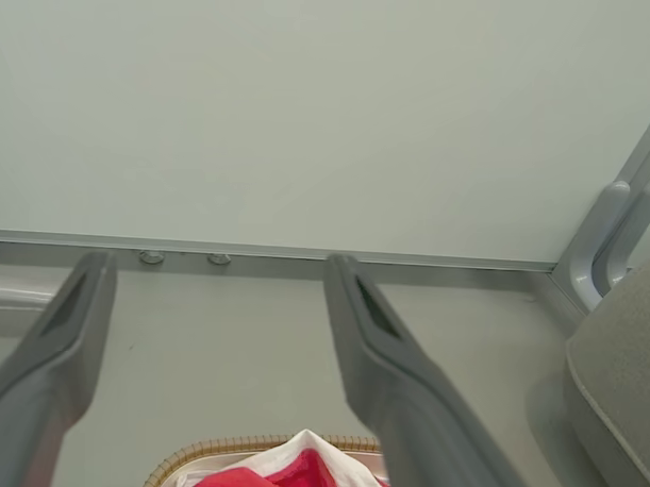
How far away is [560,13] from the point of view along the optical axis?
671 mm

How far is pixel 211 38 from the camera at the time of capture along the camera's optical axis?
56.8 centimetres

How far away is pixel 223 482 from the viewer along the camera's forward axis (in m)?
0.389

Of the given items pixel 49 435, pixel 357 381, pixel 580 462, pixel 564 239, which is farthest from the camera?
pixel 564 239

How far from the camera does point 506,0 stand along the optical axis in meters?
0.643

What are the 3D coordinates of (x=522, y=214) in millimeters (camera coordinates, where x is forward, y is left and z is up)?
(856, -290, 45)

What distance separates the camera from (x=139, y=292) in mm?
733

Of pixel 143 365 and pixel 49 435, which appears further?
pixel 143 365

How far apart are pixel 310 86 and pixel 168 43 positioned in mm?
178

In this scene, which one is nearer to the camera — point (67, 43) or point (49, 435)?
point (49, 435)

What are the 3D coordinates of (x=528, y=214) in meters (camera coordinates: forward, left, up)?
(0.858, -0.298, 0.045)

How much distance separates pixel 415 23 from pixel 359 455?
0.472 meters

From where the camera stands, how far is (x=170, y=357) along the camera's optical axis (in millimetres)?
659

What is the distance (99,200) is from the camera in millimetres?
653

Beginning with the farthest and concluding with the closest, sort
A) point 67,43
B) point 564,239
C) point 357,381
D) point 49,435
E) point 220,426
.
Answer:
point 564,239
point 220,426
point 67,43
point 357,381
point 49,435

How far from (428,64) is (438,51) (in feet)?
0.058

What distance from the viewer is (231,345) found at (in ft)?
2.318

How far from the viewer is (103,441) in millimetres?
541

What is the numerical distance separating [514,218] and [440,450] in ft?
2.727

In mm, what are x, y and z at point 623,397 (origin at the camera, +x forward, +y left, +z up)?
(605, -303, -158)

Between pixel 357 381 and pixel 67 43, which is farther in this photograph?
pixel 67 43

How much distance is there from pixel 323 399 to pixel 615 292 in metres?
0.350

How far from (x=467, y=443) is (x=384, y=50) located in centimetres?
62.1
